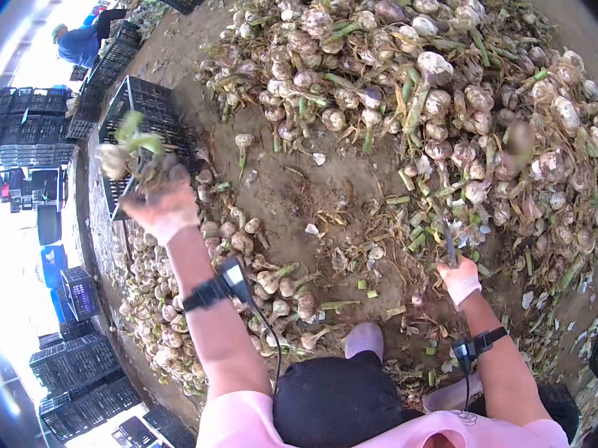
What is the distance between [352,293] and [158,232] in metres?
0.42

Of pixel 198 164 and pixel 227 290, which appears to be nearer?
pixel 227 290

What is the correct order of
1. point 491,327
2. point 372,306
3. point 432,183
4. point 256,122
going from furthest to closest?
point 256,122, point 372,306, point 432,183, point 491,327

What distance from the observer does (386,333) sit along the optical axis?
1.546ft

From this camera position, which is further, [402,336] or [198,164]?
[198,164]

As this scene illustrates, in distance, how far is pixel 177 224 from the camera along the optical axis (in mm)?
306

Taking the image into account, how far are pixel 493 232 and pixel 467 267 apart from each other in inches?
4.24

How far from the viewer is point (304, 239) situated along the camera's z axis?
1.801 feet

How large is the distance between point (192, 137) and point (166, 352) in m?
0.72

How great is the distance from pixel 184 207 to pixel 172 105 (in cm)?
65.4

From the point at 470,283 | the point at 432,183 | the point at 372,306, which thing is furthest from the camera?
the point at 372,306

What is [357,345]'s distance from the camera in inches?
18.22

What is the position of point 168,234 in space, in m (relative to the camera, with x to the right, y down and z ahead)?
(-0.194, 0.015, 0.299)

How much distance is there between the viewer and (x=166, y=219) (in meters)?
0.30

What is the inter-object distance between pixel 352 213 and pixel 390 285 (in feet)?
0.61

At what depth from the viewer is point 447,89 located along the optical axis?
11.22 inches

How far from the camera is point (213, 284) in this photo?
307mm

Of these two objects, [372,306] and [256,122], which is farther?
[256,122]

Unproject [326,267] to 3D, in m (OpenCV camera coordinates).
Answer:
(0.064, 0.103, 0.532)

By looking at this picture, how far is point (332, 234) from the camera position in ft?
1.70

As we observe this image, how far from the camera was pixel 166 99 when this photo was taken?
659mm

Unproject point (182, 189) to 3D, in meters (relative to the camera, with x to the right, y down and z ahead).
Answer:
(-0.185, -0.054, 0.327)

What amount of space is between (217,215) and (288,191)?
25.2cm
